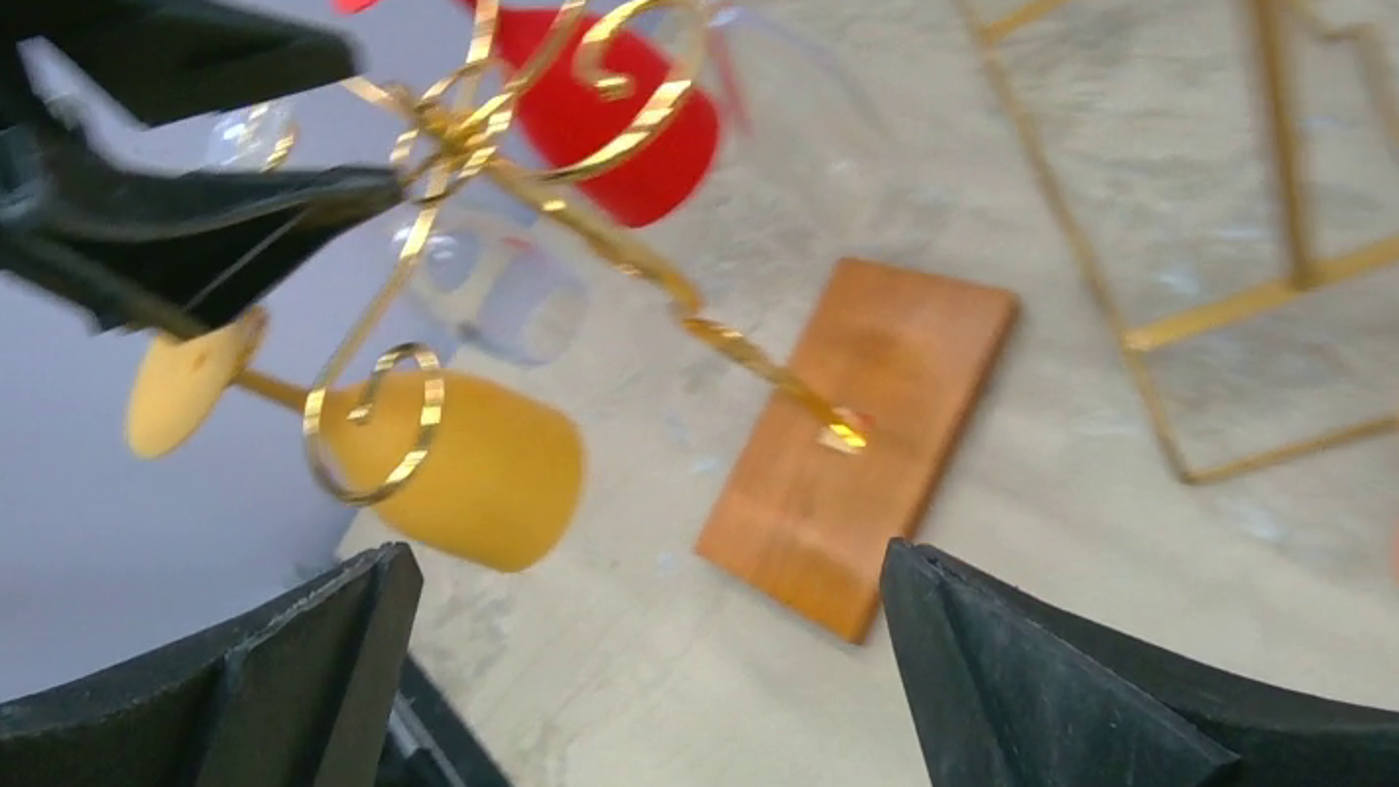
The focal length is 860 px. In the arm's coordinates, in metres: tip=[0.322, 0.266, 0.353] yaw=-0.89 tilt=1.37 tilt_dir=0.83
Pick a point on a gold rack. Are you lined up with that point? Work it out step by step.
Gold rack: at (1193, 323)
Going straight down, the gripper lands at: (1083, 727)
Offset right in the image: about 0.093 m
Offset up in the image: about 0.160 m
Image right, in the arm's axes = (cos(yaw), sin(yaw)) = (cos(-0.89), sin(-0.89)) = (0.629, -0.777)
Image up, in the arm's axes = (-sin(yaw), cos(yaw)) = (0.777, 0.629)
Move = offset right * image right + offset up * image up = 0.093 * (0.629, -0.777) + 0.160 * (0.777, 0.629) = (0.183, 0.028) m
New position = tip + move = (0.322, 0.266) + (0.183, 0.028) = (0.505, 0.294) m
Length of the move = sqrt(0.183^2 + 0.028^2) = 0.185 m
Lined up (within 0.02 m)? 0.185 >= 0.02, so no
